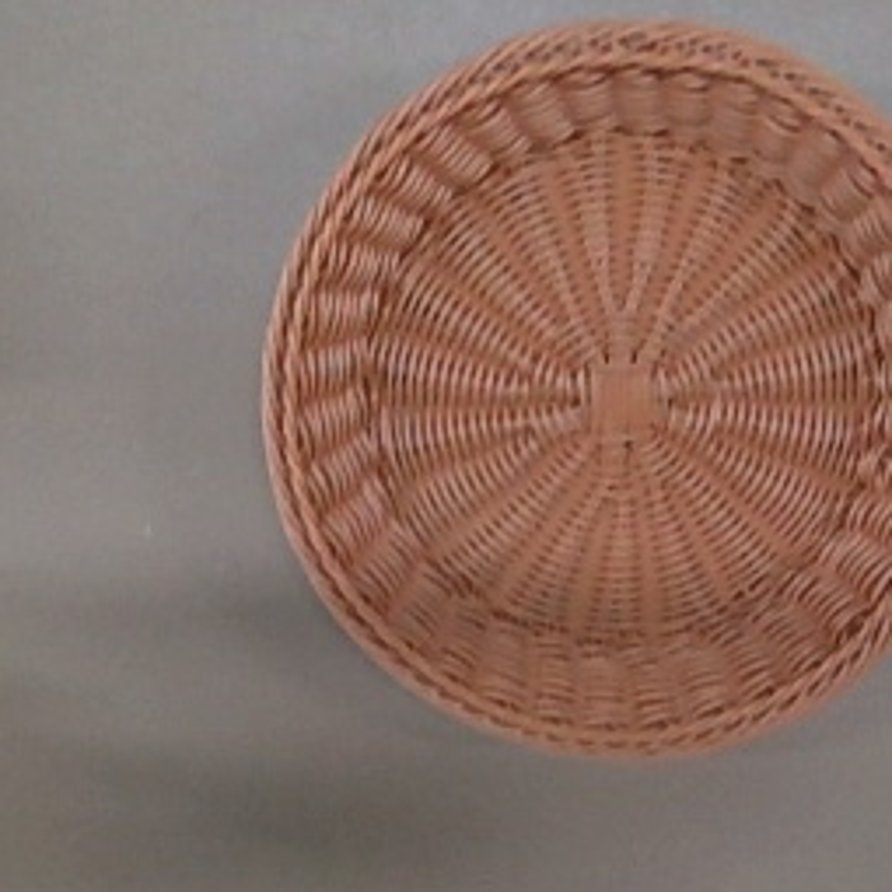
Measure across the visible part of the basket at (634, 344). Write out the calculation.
Physical size: about 29.1 cm
Opposite edges: (629, 22), (629, 753)
Size in the image = 753 - 22 = 731 px
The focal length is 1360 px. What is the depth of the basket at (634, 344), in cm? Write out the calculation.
Distance from the camera = focal length * physical size / size in the image = 1360 * 29.1 / 731 = 54.1 cm
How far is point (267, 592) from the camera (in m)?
0.623
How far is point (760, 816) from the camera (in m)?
0.643
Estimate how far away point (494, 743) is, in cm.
63.8
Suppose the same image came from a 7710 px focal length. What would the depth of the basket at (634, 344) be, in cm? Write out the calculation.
Distance from the camera = focal length * physical size / size in the image = 7710 * 29.1 / 731 = 306.9 cm
